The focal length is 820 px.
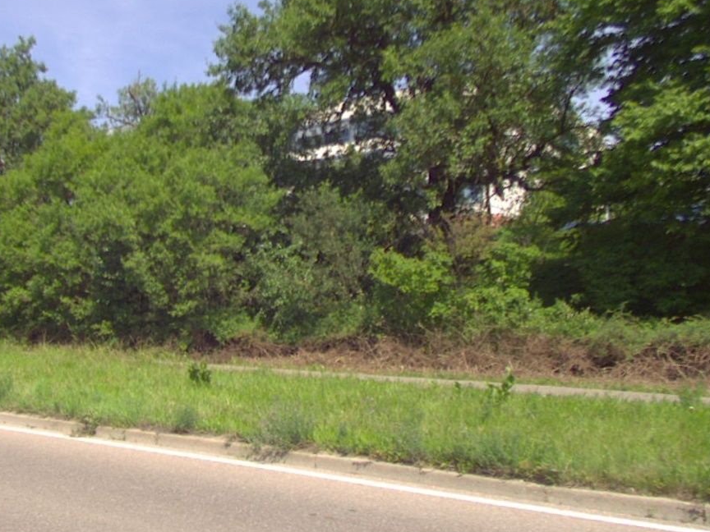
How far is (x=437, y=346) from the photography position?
15.4m

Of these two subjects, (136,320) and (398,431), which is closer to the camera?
(398,431)

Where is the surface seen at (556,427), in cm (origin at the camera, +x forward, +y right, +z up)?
(758, 169, -136)

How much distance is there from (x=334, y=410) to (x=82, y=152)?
14745 mm

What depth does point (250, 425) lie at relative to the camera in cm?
829

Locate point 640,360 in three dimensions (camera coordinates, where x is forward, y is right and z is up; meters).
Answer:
(13.04, 4.03, -1.36)

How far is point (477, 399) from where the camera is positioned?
29.9 ft

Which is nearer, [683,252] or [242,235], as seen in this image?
[683,252]

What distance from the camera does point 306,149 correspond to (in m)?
20.6

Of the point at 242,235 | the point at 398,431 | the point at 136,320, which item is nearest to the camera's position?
the point at 398,431

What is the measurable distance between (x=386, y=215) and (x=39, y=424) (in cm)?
1183

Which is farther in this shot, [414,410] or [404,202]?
[404,202]

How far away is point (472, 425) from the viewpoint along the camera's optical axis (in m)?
7.78

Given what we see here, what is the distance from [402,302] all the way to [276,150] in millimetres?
6508

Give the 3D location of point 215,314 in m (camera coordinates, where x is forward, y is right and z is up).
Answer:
(17.37, -2.97, -0.99)

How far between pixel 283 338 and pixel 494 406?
8.93m

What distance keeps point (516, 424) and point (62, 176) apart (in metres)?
16.2

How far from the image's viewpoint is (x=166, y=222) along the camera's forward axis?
1690 cm

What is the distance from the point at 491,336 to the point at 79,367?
23.5 feet

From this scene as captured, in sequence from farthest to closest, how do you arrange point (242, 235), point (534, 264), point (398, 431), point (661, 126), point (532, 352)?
point (242, 235) > point (534, 264) > point (532, 352) > point (661, 126) > point (398, 431)

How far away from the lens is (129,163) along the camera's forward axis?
1964cm

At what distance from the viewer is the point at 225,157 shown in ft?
57.5

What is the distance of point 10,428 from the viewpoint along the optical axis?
956 cm
